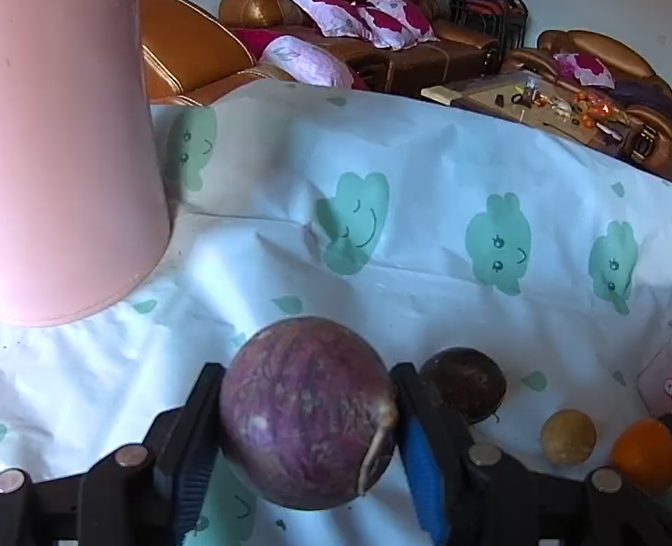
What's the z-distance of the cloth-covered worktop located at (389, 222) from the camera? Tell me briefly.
About 0.249 meters from the camera.
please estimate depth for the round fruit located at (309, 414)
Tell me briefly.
Around 0.086 meters.
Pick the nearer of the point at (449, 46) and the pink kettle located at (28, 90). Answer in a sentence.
The pink kettle located at (28, 90) is the nearer one.
